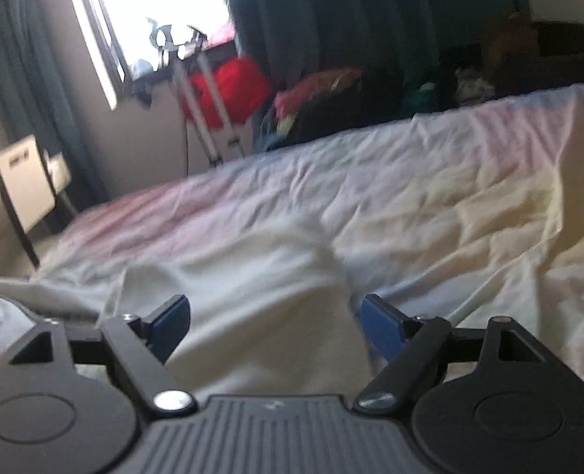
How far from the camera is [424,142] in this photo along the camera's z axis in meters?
0.577

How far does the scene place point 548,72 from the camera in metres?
0.859

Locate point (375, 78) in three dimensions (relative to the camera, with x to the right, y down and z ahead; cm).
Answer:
(32.9, -60.8, 122.5)

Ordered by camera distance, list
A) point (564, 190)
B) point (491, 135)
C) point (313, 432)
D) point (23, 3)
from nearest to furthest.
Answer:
point (313, 432) < point (564, 190) < point (491, 135) < point (23, 3)

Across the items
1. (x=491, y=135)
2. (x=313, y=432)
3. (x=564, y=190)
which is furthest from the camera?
(x=491, y=135)

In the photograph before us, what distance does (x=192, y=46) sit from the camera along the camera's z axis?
1200 mm

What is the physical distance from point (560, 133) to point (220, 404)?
658mm

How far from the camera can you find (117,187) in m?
1.893

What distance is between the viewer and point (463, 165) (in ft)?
1.617

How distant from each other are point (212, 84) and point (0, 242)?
1157 mm

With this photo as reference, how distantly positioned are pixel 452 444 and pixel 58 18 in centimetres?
228.1

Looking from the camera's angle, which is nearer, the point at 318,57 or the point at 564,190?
the point at 564,190

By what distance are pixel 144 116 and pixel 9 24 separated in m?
1.113

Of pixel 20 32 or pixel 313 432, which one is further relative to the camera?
pixel 20 32

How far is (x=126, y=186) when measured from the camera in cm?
188.8

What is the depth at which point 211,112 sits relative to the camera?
53.29 inches

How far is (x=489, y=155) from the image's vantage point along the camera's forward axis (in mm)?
486

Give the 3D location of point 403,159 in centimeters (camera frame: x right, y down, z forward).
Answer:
(19.0, -13.1, 56.3)

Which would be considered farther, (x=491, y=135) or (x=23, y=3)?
(x=23, y=3)

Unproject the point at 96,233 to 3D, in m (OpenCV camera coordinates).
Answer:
(-0.410, -0.004, 0.650)

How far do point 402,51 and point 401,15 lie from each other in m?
0.182

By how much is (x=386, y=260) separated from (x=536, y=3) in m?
1.846

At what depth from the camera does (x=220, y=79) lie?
4.223ft
